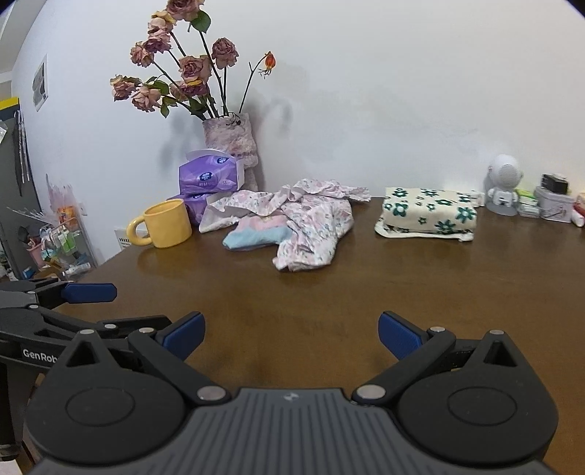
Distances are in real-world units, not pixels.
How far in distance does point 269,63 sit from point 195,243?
0.413m

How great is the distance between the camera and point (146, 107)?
505mm

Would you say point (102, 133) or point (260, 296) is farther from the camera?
point (102, 133)

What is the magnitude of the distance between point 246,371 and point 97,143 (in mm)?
1337

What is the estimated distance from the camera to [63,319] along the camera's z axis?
108mm

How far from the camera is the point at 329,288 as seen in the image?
34.1cm

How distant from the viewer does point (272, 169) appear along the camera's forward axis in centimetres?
74.4

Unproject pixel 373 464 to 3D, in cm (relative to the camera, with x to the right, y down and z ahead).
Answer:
(1.4, 3.7, 3.4)

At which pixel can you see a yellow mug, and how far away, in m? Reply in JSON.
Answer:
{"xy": [164, 224], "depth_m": 0.505}

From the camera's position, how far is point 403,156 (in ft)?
1.939

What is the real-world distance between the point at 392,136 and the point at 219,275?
497 mm

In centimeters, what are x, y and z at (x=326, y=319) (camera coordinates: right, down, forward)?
(3.7, 7.9, 29.1)

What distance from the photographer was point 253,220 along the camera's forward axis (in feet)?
1.724

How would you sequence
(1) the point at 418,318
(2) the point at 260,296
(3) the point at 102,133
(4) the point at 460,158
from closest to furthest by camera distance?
(1) the point at 418,318
(2) the point at 260,296
(4) the point at 460,158
(3) the point at 102,133

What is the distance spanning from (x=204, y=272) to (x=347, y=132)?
0.470 meters

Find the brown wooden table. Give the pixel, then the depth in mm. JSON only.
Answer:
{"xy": [438, 292], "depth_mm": 298}

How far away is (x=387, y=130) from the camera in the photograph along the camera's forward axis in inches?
22.81

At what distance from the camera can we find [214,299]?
348mm

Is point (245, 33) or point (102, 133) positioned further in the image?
point (102, 133)

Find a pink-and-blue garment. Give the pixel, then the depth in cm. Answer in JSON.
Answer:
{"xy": [256, 231], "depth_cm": 46.3}
